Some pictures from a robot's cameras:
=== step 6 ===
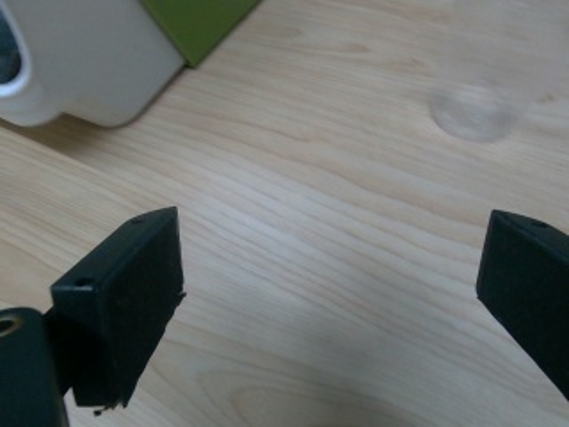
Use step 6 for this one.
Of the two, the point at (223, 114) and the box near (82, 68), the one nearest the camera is the box near (82, 68).
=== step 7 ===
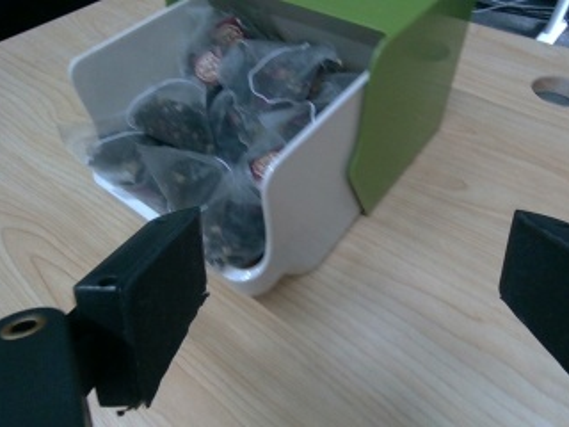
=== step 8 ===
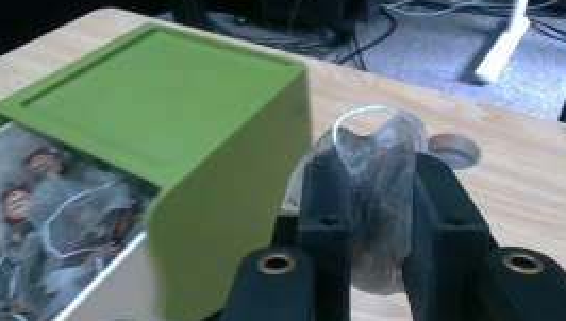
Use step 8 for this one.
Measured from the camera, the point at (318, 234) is 3 inches away.
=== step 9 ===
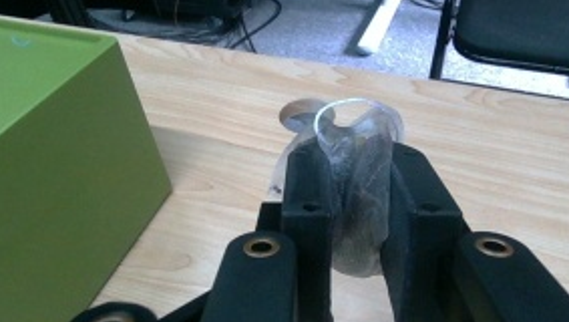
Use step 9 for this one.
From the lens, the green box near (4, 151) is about 8 inches away.
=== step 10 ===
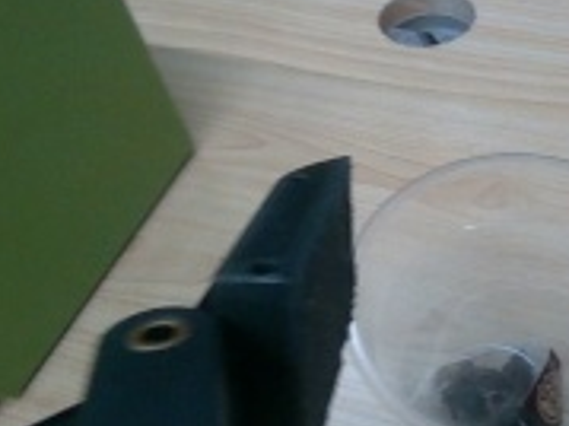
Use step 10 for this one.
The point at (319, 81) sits 13 inches from the camera.
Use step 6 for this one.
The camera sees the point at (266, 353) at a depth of 6 inches.
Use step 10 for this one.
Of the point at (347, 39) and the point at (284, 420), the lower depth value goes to the point at (284, 420).
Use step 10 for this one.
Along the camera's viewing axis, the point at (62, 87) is 10 inches out.
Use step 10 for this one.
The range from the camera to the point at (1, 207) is 9 inches.
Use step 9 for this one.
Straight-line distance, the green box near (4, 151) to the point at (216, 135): 8 inches.
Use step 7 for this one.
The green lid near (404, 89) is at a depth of 8 inches.
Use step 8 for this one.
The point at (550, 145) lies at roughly 15 inches from the camera.
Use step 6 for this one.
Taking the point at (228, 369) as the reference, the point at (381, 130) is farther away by 3 inches.
